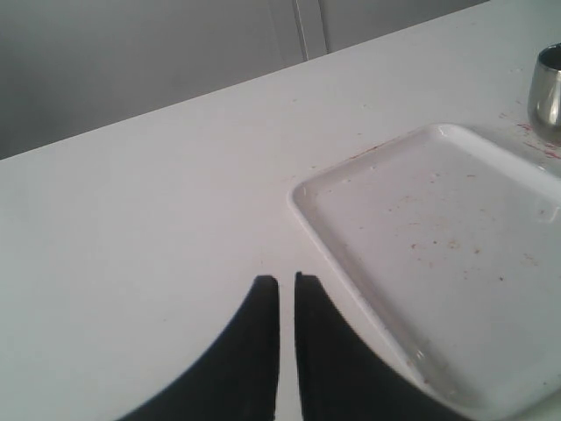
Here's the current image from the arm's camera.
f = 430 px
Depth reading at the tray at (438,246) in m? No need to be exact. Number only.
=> 0.39
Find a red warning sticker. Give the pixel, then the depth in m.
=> can't see any red warning sticker
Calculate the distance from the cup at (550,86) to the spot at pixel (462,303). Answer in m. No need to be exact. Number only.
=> 0.23
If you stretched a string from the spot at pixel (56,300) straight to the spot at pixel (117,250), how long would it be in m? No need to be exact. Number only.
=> 0.07
